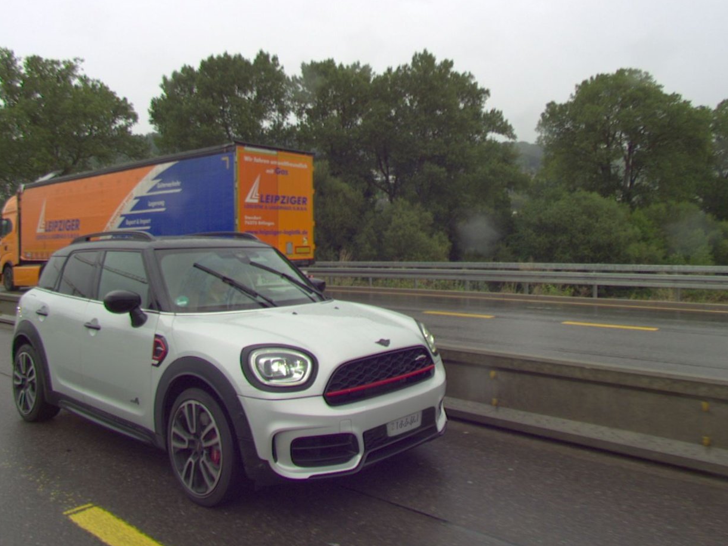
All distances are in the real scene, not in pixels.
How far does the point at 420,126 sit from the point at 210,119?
24.1 m

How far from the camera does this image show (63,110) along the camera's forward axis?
6088 centimetres

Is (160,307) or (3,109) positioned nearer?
(160,307)

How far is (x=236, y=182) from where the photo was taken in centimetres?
1383

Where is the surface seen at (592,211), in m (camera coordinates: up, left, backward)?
(7.10, -27.18, -70.60)

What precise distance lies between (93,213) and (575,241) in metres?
61.3

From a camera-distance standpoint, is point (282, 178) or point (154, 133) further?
point (154, 133)

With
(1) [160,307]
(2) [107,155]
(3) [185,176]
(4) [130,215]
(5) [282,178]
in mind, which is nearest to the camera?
(1) [160,307]

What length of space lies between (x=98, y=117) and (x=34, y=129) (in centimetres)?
973

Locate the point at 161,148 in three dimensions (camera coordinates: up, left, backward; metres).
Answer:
(15.03, 25.10, -73.09)

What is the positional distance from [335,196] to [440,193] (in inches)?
2417

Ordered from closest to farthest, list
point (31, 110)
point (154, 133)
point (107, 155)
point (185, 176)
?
point (185, 176)
point (31, 110)
point (107, 155)
point (154, 133)

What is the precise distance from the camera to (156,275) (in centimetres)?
588

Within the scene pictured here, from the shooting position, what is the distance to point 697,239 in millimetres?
76991

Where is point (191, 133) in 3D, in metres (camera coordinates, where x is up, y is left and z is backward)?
(14.78, 18.86, -64.50)

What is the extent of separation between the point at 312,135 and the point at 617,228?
36.6 meters

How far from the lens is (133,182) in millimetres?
17008

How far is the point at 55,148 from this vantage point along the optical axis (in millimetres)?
60892

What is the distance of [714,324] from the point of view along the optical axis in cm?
1385

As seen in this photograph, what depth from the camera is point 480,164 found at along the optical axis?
74.1 metres

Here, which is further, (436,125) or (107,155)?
(436,125)

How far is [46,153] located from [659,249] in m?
73.5

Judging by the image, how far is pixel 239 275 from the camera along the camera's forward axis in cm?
555
